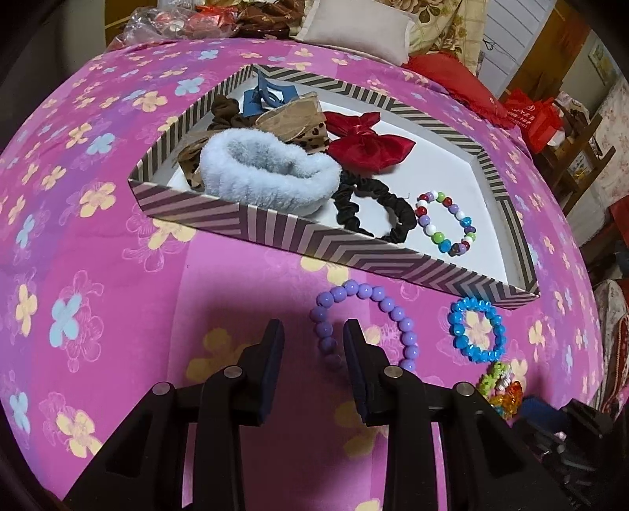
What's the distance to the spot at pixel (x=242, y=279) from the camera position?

~0.136 m.

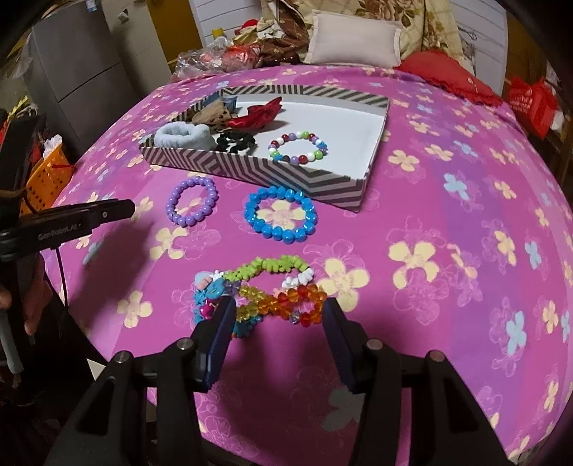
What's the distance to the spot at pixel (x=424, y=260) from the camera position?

~0.142 m.

